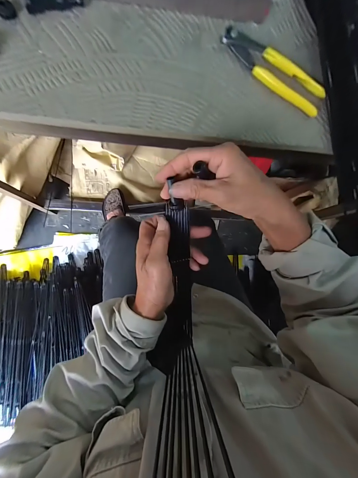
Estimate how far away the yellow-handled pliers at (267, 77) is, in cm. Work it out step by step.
Edge pixels: (221, 36), (318, 109)
True span across the line of sight: about 16.6 cm
Span in the image = sqrt((318 - 221)^2 + (109 - 36)^2) = 121 px
Focal length: about 220 px
Depth = focal length * true span / span in the image = 220 * 16.6 / 121 = 30.2 cm
